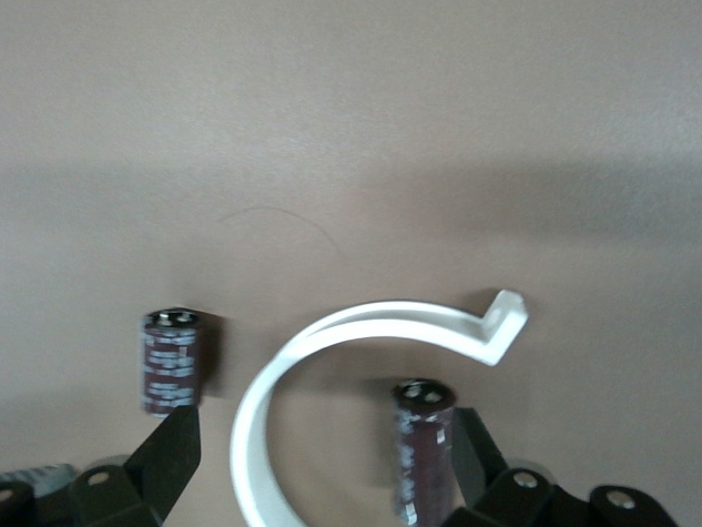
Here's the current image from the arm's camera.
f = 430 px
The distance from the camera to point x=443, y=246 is 19.3 cm.
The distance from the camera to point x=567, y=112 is 17.4 cm.
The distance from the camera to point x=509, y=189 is 18.3 cm.
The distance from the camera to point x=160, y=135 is 20.5 cm.
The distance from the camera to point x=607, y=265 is 18.3 cm.
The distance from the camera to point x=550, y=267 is 18.7 cm.
